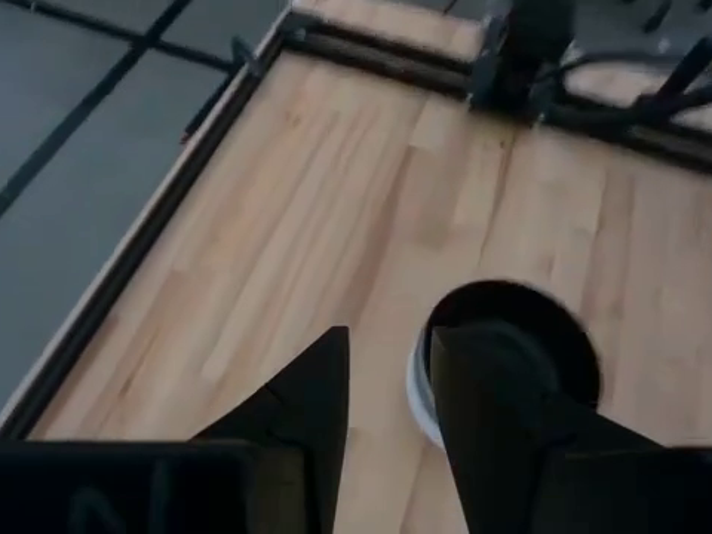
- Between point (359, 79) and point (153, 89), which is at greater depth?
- point (153, 89)
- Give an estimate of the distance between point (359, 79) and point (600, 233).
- 42.5 cm
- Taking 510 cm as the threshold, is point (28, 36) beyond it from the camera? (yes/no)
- no
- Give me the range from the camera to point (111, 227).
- 162.5 cm
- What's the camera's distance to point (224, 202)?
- 63.5 cm
